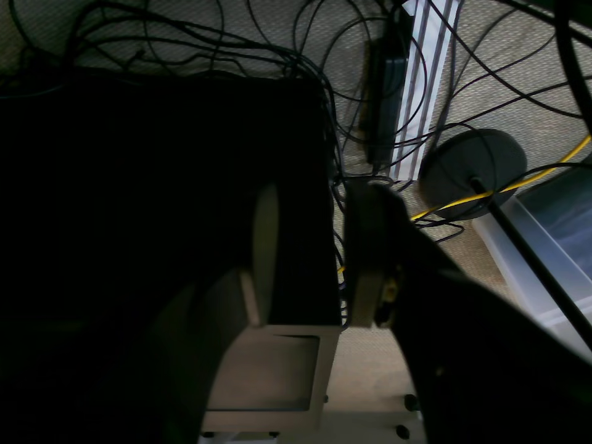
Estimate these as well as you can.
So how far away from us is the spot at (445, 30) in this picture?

About 0.530 meters.

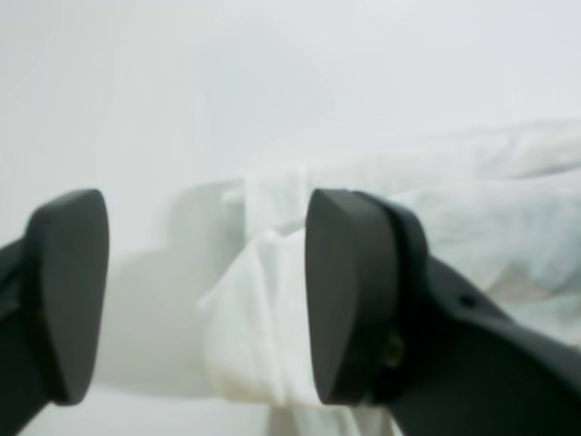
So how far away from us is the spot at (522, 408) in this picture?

About 0.066 meters.

